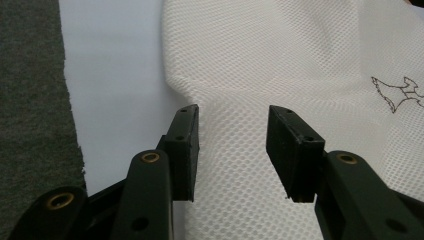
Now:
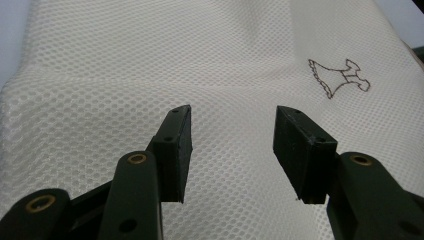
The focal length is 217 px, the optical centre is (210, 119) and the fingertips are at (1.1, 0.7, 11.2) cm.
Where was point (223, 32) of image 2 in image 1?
[302, 51]
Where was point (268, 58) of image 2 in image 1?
[340, 75]
